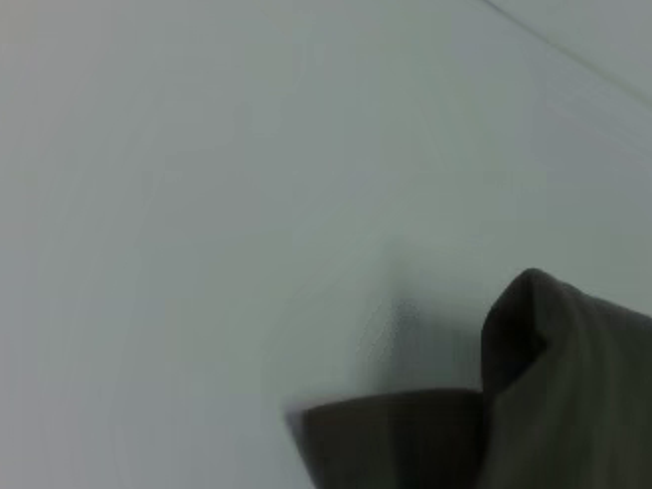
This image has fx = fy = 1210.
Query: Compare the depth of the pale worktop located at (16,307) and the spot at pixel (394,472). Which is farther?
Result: The spot at pixel (394,472)
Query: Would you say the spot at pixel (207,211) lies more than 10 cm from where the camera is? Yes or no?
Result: Yes
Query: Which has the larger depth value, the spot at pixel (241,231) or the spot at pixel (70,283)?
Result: The spot at pixel (241,231)
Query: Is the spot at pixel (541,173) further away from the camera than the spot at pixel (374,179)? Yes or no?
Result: Yes
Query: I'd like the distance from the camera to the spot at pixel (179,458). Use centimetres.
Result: 21.3 cm
